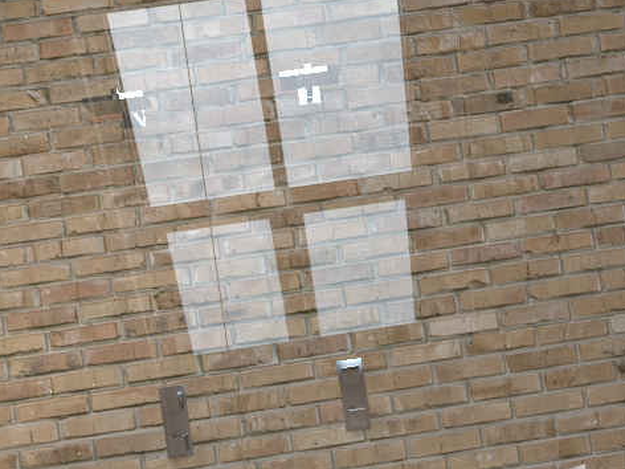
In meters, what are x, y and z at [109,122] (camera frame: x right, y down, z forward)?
(-0.53, -0.29, 3.14)

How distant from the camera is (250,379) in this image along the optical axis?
306 centimetres

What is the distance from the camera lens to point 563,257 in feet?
10.1

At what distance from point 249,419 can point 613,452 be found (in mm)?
960

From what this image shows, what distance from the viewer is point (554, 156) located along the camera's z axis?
10.2 feet

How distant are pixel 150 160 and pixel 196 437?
2.41ft

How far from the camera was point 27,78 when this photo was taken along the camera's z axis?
3.16 meters

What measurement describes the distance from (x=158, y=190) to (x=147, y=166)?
0.07 metres

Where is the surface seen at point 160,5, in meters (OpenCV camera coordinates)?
(-0.40, -0.60, 3.17)

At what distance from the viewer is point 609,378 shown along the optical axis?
3.05m

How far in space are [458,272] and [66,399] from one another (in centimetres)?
107

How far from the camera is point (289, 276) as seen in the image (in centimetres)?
309

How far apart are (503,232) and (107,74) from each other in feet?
3.69

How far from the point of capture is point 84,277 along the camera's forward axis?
310 cm

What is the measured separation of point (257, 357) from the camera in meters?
3.07

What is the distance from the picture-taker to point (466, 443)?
304 centimetres

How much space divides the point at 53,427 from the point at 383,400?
2.80 feet

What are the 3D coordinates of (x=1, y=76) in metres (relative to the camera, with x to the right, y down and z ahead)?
(-0.81, -0.41, 3.16)
